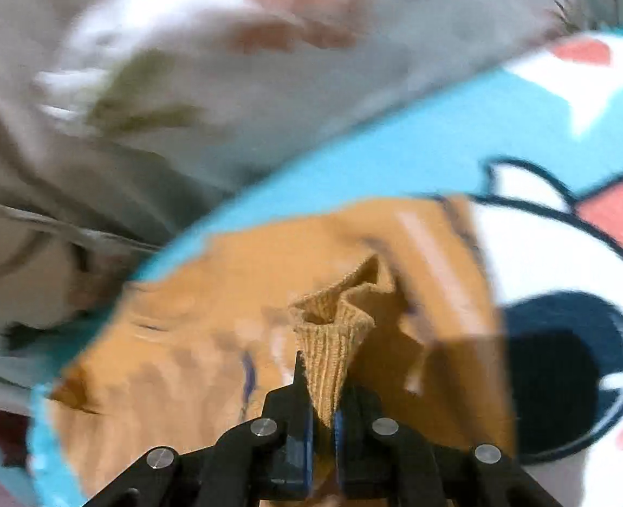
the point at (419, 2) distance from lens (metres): 0.16
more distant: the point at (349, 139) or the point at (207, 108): point at (349, 139)
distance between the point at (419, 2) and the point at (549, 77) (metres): 0.12
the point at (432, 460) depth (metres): 0.06
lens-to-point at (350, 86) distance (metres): 0.21
